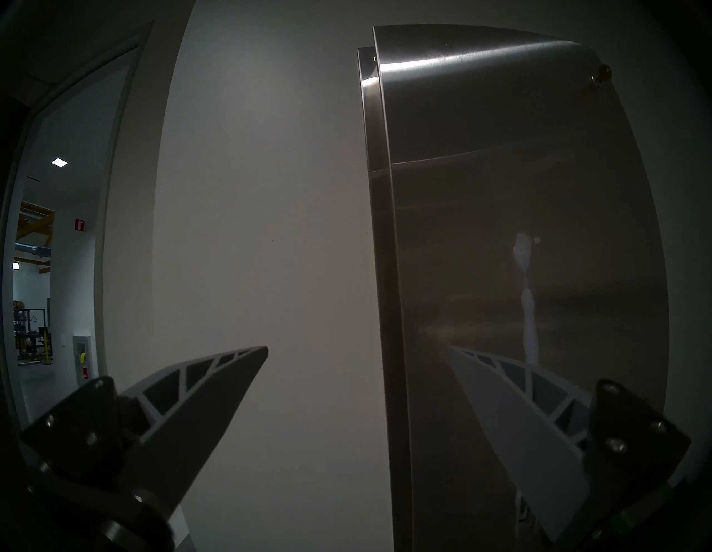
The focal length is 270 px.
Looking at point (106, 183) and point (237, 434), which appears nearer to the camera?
point (237, 434)

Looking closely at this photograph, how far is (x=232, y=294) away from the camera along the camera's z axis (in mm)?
305

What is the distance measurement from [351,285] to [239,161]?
8.21 inches

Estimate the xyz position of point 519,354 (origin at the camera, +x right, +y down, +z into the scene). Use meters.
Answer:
(0.146, 0.069, 0.227)

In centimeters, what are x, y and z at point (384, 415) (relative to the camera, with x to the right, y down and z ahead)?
(3.2, 14.8, 28.1)

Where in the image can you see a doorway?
(58, 269)

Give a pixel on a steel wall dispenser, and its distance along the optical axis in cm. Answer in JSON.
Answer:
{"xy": [501, 174], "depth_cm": 24.2}

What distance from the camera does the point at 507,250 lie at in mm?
236

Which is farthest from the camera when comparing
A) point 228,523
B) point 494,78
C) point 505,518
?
point 228,523

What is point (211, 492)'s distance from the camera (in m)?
0.289

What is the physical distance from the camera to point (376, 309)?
0.283 meters

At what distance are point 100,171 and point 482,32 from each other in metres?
0.983

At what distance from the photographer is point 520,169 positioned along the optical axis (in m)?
0.241

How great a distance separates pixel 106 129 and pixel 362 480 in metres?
1.113

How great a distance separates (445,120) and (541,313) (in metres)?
0.203

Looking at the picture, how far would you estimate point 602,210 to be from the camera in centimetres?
23.2

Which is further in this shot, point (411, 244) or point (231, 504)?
point (231, 504)

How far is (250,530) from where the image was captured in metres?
0.281

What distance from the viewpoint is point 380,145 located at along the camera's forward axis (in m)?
0.266
